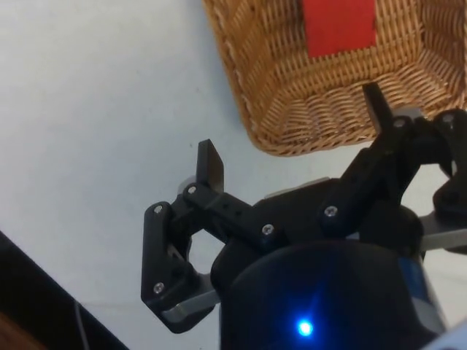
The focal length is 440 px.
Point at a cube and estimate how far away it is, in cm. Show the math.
Position in the image: (340, 26)
Endpoints: (305, 28), (375, 28)
Apparent size = 375 − 305 = 70 px
Physical size ≈ 5.0 cm
Depth = focal length × physical size / apparent size = 440 × 5.0 / 70 = 31.4 cm
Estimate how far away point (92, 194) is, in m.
0.535
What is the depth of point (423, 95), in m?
0.387
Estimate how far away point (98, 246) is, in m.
0.602
